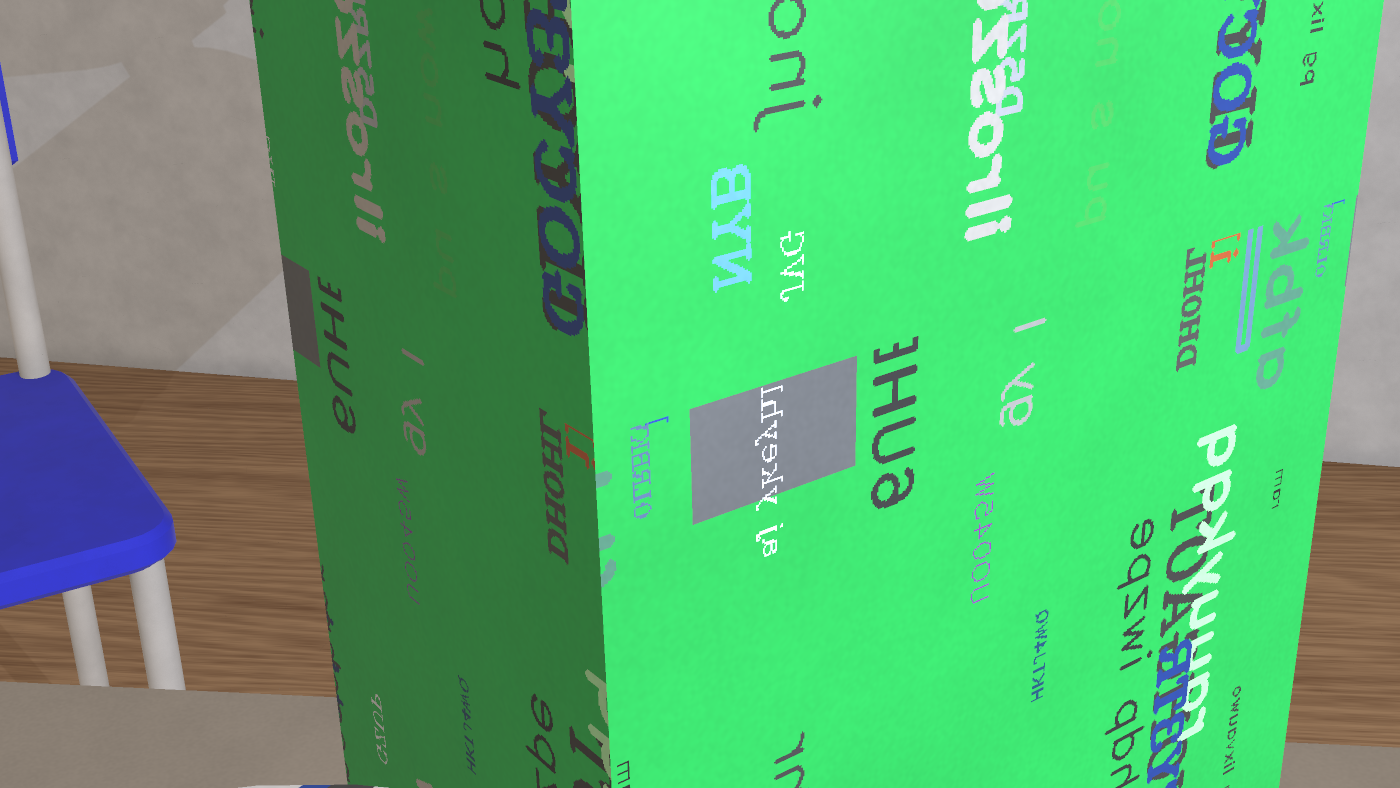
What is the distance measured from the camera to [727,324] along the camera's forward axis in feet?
0.482

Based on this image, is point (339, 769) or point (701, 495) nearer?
point (701, 495)

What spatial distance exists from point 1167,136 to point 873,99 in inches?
1.62

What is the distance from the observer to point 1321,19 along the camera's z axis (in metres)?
0.184

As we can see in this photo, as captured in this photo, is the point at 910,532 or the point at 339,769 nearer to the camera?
the point at 910,532

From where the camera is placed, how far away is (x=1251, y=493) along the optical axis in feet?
0.671

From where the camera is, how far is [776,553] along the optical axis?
159 mm

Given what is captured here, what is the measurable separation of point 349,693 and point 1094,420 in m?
0.093

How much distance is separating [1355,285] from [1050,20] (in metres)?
2.359

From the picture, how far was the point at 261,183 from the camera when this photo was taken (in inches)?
106.02

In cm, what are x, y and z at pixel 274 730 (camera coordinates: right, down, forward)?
(-7.3, 5.8, 29.6)

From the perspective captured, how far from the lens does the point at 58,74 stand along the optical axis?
2.703 meters

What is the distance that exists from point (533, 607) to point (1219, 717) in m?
0.101

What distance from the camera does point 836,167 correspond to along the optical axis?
14.9cm

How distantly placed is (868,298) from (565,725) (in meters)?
0.048

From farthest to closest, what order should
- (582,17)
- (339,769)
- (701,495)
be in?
(339,769) → (701,495) → (582,17)

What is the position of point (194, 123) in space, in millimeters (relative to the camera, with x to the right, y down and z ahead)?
(-783, -419, 2680)

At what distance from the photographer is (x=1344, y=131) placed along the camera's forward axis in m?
0.193

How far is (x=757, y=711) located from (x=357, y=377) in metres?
0.054

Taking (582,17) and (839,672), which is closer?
(582,17)

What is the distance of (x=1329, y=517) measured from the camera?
2.305 meters

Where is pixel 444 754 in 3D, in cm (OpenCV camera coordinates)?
(-2.8, 3.9, 18.7)

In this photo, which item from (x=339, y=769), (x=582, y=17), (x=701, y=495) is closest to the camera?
(x=582, y=17)
